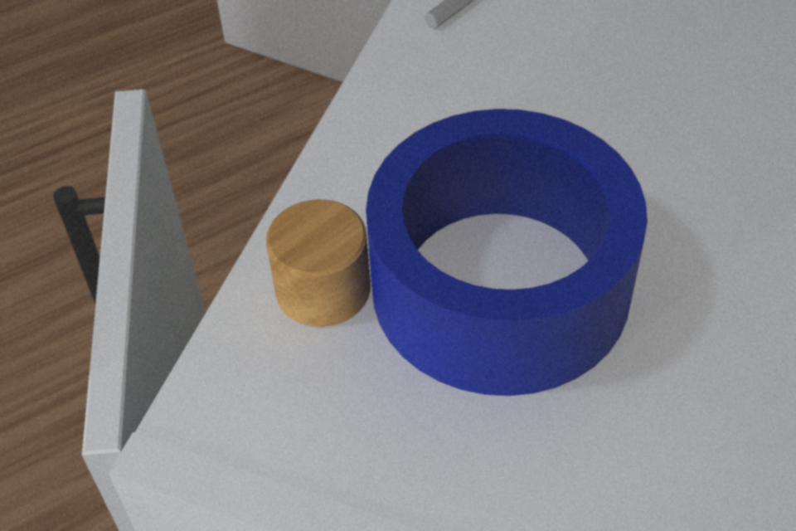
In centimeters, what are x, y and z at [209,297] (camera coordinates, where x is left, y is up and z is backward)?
(11.6, -2.0, -71.3)

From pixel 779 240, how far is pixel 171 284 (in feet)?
0.927

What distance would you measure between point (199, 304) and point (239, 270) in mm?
192

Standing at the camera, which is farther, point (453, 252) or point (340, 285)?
point (453, 252)

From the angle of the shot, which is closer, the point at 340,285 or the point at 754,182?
the point at 340,285

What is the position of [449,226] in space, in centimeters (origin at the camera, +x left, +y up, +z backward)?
(-2.2, 1.6, -48.3)

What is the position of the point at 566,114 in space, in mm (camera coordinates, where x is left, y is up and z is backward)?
(-76, 68, -522)

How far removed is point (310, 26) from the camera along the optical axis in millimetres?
799

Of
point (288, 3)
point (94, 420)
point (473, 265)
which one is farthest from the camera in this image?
point (288, 3)

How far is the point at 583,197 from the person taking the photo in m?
0.452

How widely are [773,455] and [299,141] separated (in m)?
0.457

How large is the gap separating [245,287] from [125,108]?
123 millimetres

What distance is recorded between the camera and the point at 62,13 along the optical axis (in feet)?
2.909

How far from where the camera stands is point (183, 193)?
30.22 inches

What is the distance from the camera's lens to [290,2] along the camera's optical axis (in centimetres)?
79.0

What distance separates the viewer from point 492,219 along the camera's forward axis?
1.591 ft

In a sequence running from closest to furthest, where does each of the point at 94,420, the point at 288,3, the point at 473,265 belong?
the point at 94,420
the point at 473,265
the point at 288,3

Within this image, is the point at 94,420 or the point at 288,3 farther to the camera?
the point at 288,3

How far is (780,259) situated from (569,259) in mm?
85

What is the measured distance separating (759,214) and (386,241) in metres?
0.168

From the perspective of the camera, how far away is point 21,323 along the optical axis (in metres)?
0.706

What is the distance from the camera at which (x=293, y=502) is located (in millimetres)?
406

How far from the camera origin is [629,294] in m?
0.426
